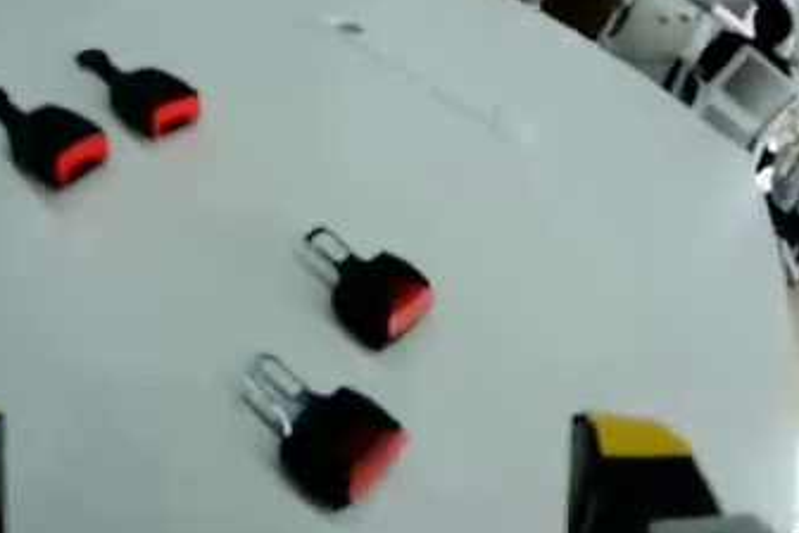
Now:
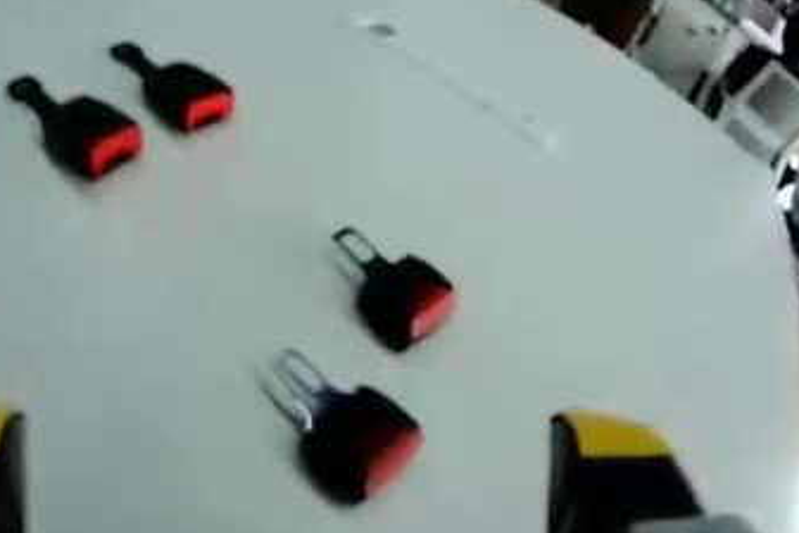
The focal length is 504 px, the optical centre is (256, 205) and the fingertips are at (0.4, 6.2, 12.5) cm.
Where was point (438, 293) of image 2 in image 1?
[415, 290]
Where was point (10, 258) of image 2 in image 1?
out of view
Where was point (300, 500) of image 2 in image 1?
[285, 507]
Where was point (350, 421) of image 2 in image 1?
[331, 424]
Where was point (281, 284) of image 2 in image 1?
[254, 287]
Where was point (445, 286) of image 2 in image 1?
[422, 282]
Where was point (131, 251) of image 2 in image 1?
[100, 259]
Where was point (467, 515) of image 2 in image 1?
[457, 514]
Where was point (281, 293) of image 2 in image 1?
[254, 297]
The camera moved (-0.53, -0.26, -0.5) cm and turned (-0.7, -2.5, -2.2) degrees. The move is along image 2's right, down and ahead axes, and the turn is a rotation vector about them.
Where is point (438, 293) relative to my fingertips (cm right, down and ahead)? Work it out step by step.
In image 1: (415, 290)
Lens distortion: small
Without the rotation = (415, 290) rotated by (0.7, 2.5, 2.2) degrees = (436, 291)
Disparity in x = 436 − 438 = -2 px, too small to triangulate
Depth ≈ 28.8 cm
Right of the camera ≈ 11.0 cm
Down from the camera ≈ 5.4 cm
From the fingertips = (right, down, depth) − fingertips = (11.0, 5.4, 28.8) − (0.4, 6.2, 12.5) = (10.6, -0.8, 16.3) cm
Would the fingertips close on that exact spot? no
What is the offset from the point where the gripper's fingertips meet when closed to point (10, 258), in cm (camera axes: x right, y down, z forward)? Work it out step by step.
In image 1: out of view, so can't triangulate
Depth ≈ 29.0 cm
Right of the camera ≈ -15.5 cm
Down from the camera ≈ 3.3 cm
From the fingertips = (right, down, depth) − fingertips = (-15.5, 3.3, 29.0) − (0.4, 6.2, 12.5) = (-15.9, -2.9, 16.5) cm
Would the fingertips close on that exact spot? no
